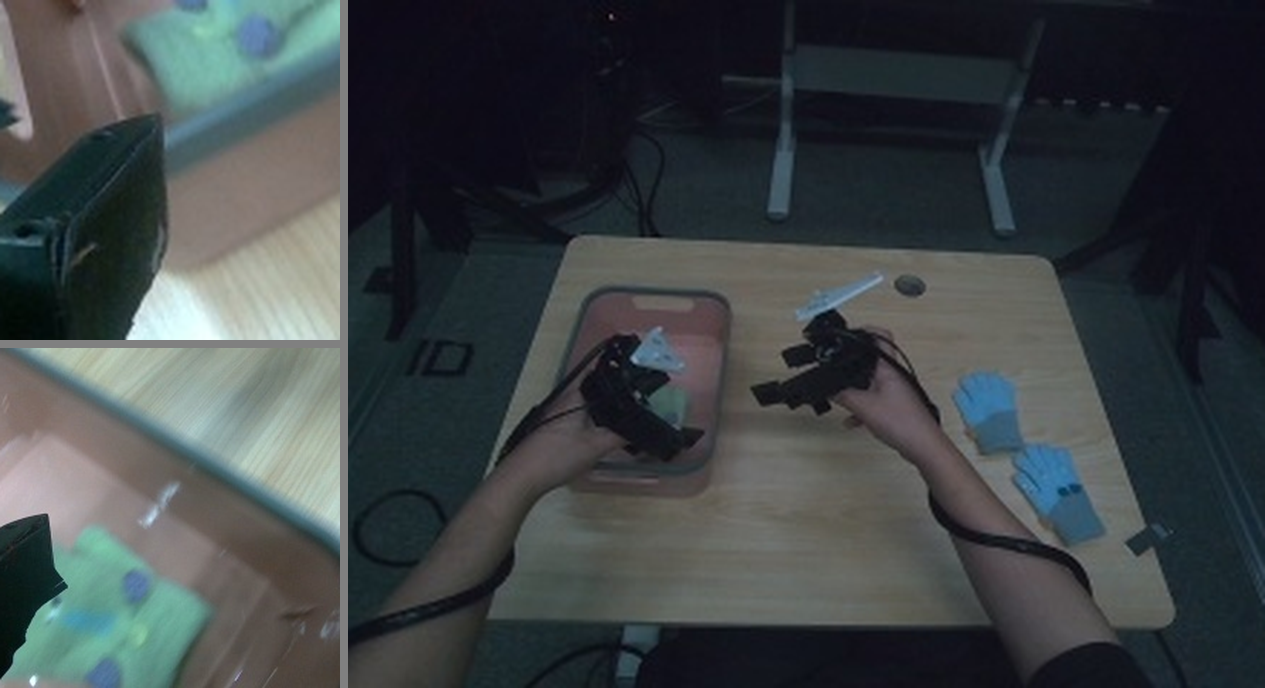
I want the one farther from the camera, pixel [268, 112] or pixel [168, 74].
pixel [168, 74]
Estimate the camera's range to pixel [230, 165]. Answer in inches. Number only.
7.5
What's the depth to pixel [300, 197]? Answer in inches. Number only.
8.8
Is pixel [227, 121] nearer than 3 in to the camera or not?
no
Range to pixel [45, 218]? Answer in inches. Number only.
3.0
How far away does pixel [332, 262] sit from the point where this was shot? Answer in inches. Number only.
8.9
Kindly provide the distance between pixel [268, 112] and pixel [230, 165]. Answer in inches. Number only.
1.0
